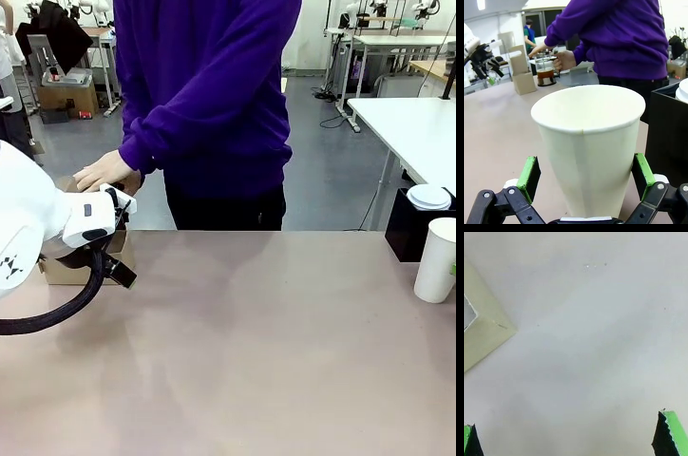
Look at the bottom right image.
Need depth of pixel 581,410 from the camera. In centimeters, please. Approx. 23.5 cm.
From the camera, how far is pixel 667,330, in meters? Approx. 0.237 m.
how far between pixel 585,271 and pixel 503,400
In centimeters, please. Approx. 12.4 cm.
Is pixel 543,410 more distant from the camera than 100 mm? Yes.
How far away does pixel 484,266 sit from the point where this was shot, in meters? Approx. 0.249 m.
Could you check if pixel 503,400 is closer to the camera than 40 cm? Yes.
